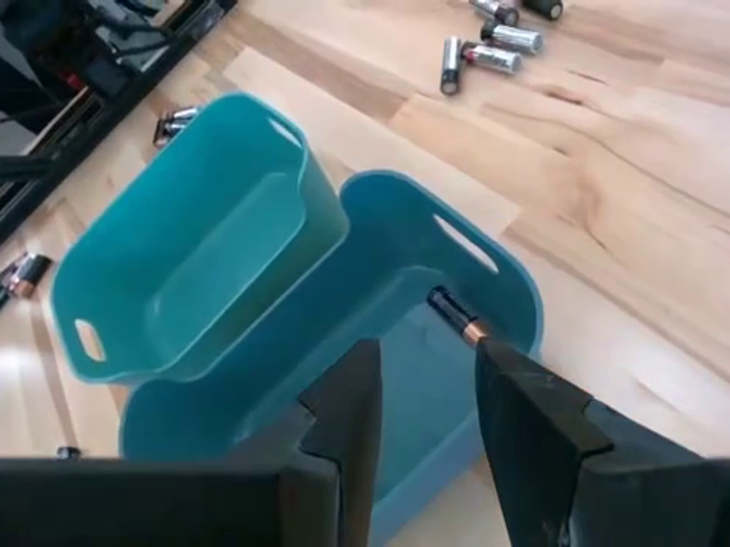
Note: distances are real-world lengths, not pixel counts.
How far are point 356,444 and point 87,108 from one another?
71.9 centimetres

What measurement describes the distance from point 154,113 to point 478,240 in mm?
521

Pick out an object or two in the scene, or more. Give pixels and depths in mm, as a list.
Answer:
- dark copper-ended battery [458,318]: 277 mm

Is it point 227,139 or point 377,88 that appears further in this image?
point 377,88

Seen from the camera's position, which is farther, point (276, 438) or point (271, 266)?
point (271, 266)

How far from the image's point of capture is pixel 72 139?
0.614 m

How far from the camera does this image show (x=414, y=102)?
1.286 feet

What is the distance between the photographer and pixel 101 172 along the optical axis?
23.17 inches

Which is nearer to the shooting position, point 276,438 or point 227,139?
point 276,438

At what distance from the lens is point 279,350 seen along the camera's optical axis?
0.996 ft

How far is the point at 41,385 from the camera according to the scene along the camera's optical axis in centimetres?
44.9

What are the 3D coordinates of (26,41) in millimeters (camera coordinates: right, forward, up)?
(-372, 545, 254)

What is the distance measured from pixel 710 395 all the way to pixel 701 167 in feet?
0.409

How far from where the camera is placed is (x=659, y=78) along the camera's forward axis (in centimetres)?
29.9

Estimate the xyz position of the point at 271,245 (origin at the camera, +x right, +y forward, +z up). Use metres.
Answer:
(-0.073, 0.387, 0.022)

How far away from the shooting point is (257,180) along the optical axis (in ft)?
1.376

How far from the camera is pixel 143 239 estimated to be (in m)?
0.395

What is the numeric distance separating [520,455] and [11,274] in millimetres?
636
